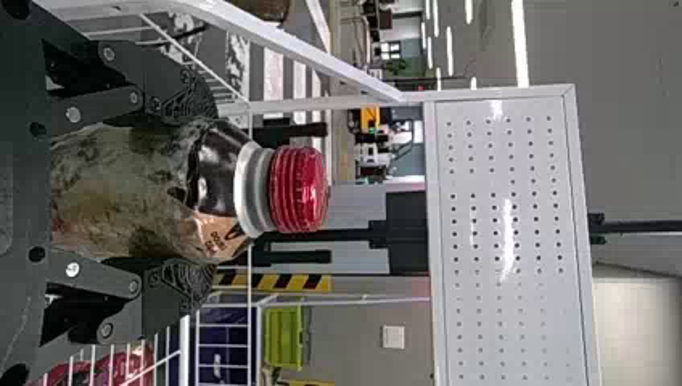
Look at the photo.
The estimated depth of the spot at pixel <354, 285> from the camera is 6.8 ft.
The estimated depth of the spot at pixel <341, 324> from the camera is 6.7 ft.
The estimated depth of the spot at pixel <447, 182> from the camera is 1.5 ft.
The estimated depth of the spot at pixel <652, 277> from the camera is 6.1 ft.
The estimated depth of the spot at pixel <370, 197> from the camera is 6.9 ft.
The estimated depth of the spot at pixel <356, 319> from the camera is 6.7 ft.
